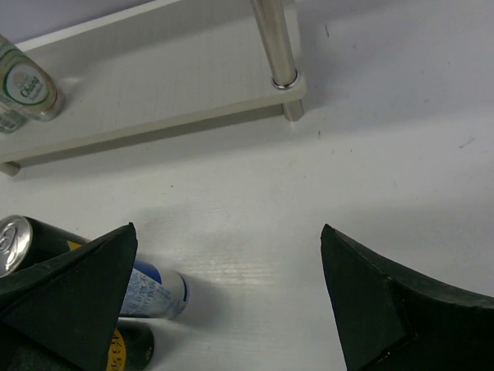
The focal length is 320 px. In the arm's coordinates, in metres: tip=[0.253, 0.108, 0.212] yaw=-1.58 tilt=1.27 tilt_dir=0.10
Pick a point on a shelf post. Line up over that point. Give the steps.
Shelf post: pixel (273, 39)
Going straight down, the gripper lands at: (300, 284)
Gap right in the image ≈ 0.010 m, ignoring height (the point only appears left of the landing spot because of the viewpoint)
Gap up in the image ≈ 0.198 m
Image right, in the arm's axes = (cos(yaw), sin(yaw)) = (cos(-1.58), sin(-1.58)) = (-0.009, -1.000)
Image up, in the arm's axes = (-sin(yaw), cos(yaw)) = (1.000, -0.009)
Move = gap right × image right + gap up × image up = 0.010 × (-0.009, -1.000) + 0.198 × (1.000, -0.009) = (0.198, -0.012) m
Goal = tip + move = (0.253, 0.108) + (0.198, -0.012) = (0.451, 0.096) m
Length of the move = √(0.198² + (-0.012)²) = 0.198 m
Lined up before the move (within 0.02 m)? 0.198 ≥ 0.02, so no
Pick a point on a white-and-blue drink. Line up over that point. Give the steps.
White-and-blue drink: pixel (154, 292)
Going straight down, the gripper lands at: (300, 284)
Gap right in the image ≈ -0.119 m
Gap up in the image ≈ -0.012 m
Image right, in the arm's axes = (cos(yaw), sin(yaw)) = (cos(-1.58), sin(-1.58)) = (-0.009, -1.000)
Image up, in the arm's axes = (-sin(yaw), cos(yaw)) = (1.000, -0.009)
Move = gap right × image right + gap up × image up = -0.119 × (-0.009, -1.000) + (-0.012) × (1.000, -0.009) = (-0.011, 0.119) m
Goal = tip + move = (0.253, 0.108) + (-0.011, 0.119) = (0.242, 0.227) m
Length of the move = √((-0.011)² + 0.119²) = 0.120 m
Lined up before the move (within 0.02 m)? 0.120 ≥ 0.02, so no
